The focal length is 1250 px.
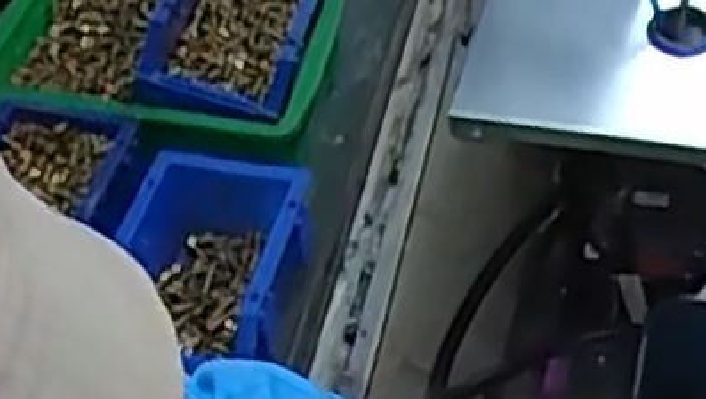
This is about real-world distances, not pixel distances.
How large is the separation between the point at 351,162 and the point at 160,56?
6.43 inches

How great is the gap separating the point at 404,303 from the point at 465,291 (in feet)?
0.152

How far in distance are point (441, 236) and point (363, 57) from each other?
7.58 inches

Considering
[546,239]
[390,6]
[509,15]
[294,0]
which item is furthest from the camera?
[390,6]

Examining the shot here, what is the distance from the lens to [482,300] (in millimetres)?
843

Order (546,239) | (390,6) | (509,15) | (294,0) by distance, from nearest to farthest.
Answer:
(509,15), (546,239), (294,0), (390,6)

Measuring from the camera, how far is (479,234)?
2.878ft

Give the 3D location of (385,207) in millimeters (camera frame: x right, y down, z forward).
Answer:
(24, 6, 926)

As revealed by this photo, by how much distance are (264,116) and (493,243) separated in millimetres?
182

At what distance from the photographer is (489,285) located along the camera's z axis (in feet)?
2.775

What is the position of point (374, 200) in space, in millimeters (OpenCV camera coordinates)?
(16, 1, 919)

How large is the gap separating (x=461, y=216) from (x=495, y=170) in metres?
0.041

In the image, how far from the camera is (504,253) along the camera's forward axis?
0.860 metres

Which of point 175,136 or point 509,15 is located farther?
point 175,136

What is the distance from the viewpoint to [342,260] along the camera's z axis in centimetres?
88.2

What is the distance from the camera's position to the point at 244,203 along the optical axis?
84.0 cm

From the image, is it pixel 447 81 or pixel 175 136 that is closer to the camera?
pixel 175 136

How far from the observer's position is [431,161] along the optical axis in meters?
0.917

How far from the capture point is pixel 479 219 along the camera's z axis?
0.881 m

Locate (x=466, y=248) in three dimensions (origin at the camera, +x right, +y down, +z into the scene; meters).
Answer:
(0.081, 0.035, 0.881)

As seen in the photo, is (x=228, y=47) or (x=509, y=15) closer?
(x=509, y=15)

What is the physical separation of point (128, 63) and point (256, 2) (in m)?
0.116

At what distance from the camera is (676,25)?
522mm
